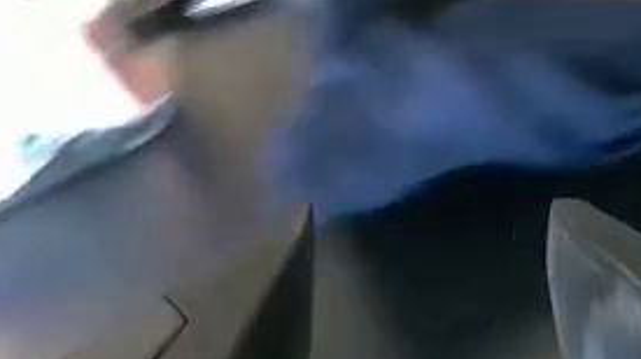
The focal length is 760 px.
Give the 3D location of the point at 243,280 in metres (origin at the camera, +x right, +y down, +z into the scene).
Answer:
(-0.008, 0.010, 0.079)

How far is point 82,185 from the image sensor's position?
520 millimetres

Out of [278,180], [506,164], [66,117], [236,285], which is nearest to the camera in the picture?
[236,285]

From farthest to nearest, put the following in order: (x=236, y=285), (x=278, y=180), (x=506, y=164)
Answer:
(x=278, y=180), (x=506, y=164), (x=236, y=285)

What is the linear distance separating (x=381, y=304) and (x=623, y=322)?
9.96 inches

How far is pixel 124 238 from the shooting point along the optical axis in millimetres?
454

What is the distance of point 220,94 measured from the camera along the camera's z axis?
1.720ft

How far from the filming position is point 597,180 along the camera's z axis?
32.3cm

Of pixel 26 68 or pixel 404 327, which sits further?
pixel 26 68

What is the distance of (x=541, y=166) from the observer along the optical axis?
310 mm

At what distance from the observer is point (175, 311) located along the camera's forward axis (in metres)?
0.073

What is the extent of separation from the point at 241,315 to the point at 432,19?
0.283 meters

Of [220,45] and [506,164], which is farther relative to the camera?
[220,45]

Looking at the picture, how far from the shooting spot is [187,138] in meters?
0.503

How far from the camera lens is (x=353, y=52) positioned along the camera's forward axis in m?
0.334

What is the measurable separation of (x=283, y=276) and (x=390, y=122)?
0.823 feet

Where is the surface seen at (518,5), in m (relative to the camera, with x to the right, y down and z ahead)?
(0.093, -0.081, 0.343)

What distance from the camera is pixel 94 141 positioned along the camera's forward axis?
51.7 centimetres

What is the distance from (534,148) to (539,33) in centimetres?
5.8

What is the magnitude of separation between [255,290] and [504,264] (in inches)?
10.03

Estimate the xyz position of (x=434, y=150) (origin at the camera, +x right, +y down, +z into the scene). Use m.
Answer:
(0.048, -0.012, 0.315)

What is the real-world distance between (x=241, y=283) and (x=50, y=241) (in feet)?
1.457

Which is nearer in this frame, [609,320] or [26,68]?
[609,320]
